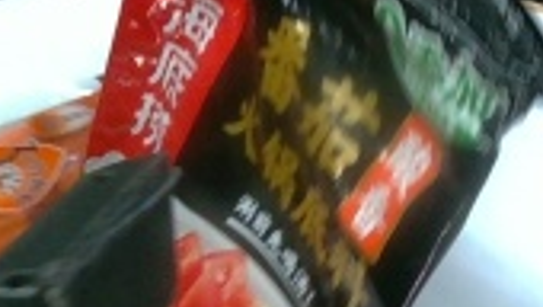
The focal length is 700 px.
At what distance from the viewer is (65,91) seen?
1.592 feet

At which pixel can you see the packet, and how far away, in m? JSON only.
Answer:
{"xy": [349, 151], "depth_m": 0.167}

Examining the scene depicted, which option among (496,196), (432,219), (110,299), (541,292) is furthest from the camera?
(496,196)

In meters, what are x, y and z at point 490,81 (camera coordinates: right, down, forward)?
(0.045, -0.015, 0.138)

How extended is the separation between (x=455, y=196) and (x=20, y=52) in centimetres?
45.6

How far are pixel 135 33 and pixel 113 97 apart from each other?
0.081 feet

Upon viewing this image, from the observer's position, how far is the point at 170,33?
0.218 metres

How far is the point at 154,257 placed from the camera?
3.68 inches

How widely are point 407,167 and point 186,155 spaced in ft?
0.268

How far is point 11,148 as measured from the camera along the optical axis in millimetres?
396

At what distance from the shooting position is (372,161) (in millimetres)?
162

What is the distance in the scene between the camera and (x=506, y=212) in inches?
13.70

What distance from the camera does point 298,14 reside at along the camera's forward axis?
178mm

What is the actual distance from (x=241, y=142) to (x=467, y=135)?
73 mm

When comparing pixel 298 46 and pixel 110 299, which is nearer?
pixel 110 299

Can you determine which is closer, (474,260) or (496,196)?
(474,260)

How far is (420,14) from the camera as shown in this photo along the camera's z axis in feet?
0.479

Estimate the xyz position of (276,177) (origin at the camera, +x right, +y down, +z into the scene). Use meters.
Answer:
(0.002, 0.006, 0.186)
